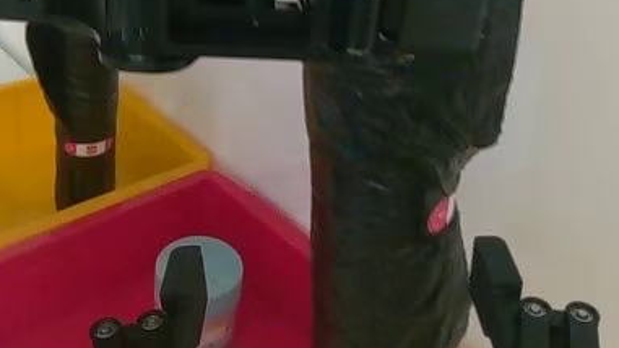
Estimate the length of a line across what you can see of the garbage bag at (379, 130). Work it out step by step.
True size ≈ 4.6 cm
Opposite edges: (308, 130), (498, 132)
Size in pixels = √((498 − 308)² + (132 − 130)²) = 190 px
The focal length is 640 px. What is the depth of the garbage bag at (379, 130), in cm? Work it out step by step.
Depth = focal length × true size ÷ size in pixels = 640 × 4.6 ÷ 190 = 15.5 cm
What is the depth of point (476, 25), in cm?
13.6
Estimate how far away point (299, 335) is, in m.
0.426
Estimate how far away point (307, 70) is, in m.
0.157
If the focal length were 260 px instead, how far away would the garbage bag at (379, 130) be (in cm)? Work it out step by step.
Depth = focal length × true size ÷ size in pixels = 260 × 4.6 ÷ 190 = 6.3 cm
